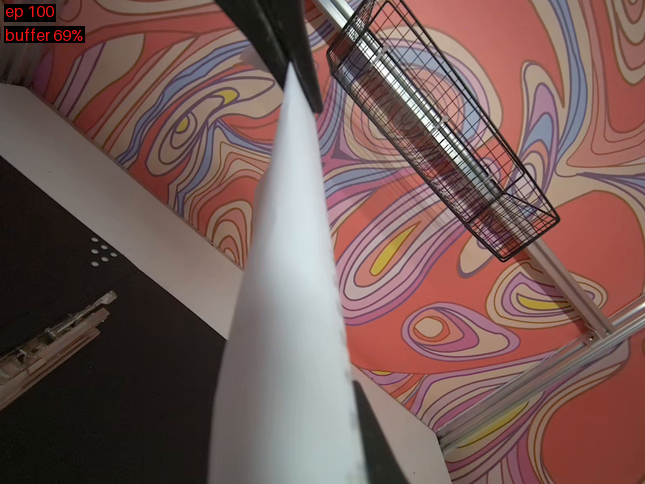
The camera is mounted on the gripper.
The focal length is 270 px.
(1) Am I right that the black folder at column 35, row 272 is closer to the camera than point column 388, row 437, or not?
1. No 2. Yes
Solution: 2
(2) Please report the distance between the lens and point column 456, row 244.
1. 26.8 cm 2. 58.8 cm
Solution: 2
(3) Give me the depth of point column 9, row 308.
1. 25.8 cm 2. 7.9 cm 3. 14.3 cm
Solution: 1
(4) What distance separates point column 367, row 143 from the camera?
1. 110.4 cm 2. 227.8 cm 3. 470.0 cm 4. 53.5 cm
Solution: 4
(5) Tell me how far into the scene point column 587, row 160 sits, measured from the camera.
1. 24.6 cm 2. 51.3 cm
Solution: 2
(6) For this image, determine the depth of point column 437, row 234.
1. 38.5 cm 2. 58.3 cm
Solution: 2
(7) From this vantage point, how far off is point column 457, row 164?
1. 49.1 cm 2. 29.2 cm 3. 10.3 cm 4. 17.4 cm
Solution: 1
